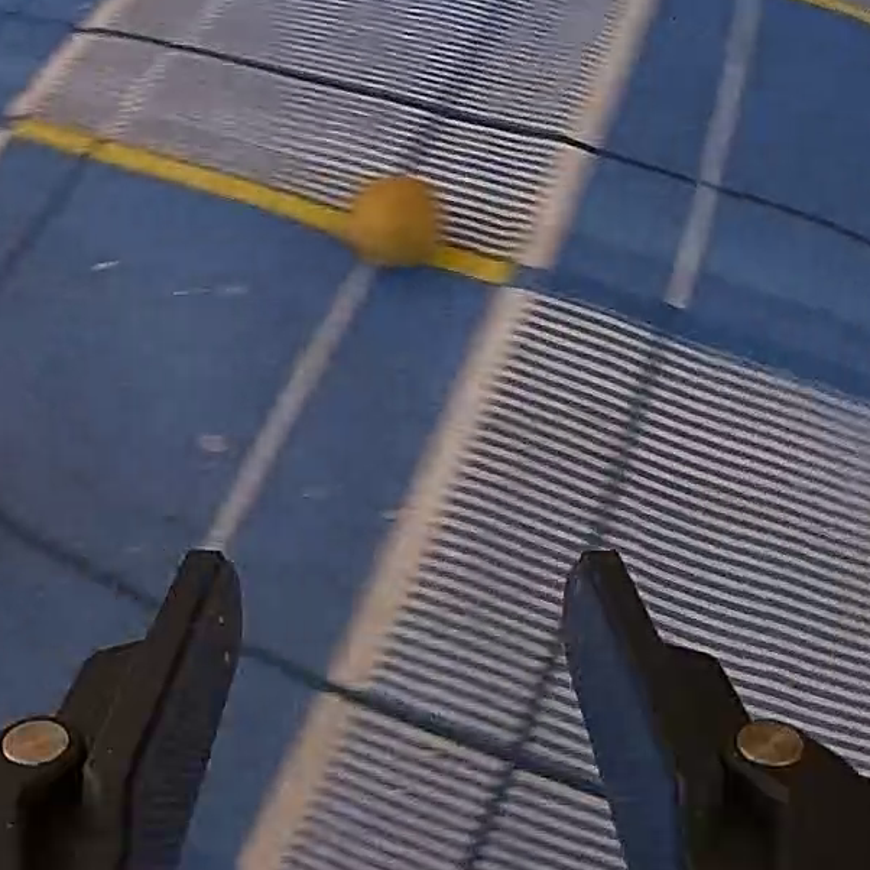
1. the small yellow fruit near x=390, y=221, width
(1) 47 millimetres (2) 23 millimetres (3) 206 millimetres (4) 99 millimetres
(2)
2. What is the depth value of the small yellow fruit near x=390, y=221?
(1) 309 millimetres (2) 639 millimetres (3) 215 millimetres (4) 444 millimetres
(3)
